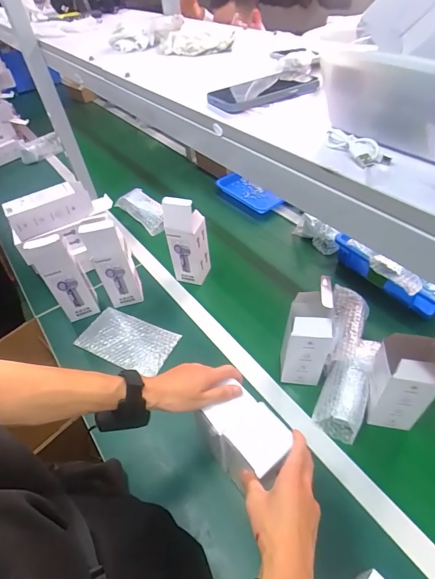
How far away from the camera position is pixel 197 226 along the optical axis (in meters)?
0.800

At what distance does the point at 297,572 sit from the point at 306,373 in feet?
1.196

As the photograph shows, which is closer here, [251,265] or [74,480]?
[74,480]

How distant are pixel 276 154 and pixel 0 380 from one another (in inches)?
14.83

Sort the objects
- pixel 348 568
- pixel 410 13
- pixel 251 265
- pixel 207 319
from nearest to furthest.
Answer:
pixel 410 13 → pixel 348 568 → pixel 207 319 → pixel 251 265

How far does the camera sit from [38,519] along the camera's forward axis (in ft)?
0.928

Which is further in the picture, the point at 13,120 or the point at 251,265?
the point at 13,120

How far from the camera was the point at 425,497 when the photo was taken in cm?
53.8

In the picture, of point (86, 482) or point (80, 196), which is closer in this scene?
point (86, 482)

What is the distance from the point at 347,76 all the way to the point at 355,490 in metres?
0.571

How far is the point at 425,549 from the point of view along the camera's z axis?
49.5cm

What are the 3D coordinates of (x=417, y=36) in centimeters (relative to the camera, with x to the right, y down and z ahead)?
(16.7, -21.1, 28.9)

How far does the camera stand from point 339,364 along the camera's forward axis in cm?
63.4

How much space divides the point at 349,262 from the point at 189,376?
1.807ft

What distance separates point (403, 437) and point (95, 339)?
638 mm

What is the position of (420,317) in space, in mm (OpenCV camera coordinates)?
(447, 61, 762)

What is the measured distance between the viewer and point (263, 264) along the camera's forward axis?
0.932m

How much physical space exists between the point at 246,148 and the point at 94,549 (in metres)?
0.461

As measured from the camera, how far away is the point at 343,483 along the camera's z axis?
0.551 m

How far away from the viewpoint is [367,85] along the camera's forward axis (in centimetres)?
30.9

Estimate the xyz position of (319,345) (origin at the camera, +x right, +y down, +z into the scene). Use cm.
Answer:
(17.3, 9.5, 58.2)

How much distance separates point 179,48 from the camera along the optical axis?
0.686 meters

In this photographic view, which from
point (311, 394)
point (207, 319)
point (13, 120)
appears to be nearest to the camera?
point (311, 394)
